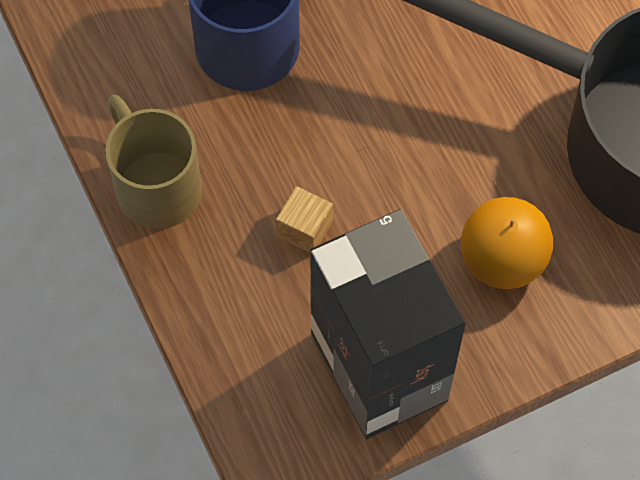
Input: Next: depth of the mug seen at x=153, y=161 minus depth of the box seen at x=384, y=323. (in m) Reply in plain English.
Output: Estimated 0.24 metres.
Input: From the camera, how far is the cube seen at x=304, y=219? (in m) Reply in plain English.
Output: It's 1.31 metres away.
Input: How far back from the lens is the point at x=622, y=74? (in m) Reply in plain English.
Output: Roughly 1.40 metres from the viewpoint.
Input: What distance separates the point at x=321, y=61 from the camera? (in m) Reply in plain English.
Output: Somewhere near 1.40 metres.
Input: Depth estimate for the point at x=326, y=469, please. (in m) Reply in plain English.
Output: The point at x=326, y=469 sits about 1.26 metres away.
Input: Work out which of the point at x=611, y=100 and the point at x=204, y=474 is closer to the camera. Reply in plain English.
Output: Going with the point at x=611, y=100.
Input: what depth is the point at x=602, y=220 at
(in m) Reply in plain English.
Output: It's roughly 1.34 metres from the lens.
Input: How distant is the point at x=321, y=61 from the cube seen at x=304, y=219? (in m) Reply in plain English.
Output: About 0.17 metres apart.
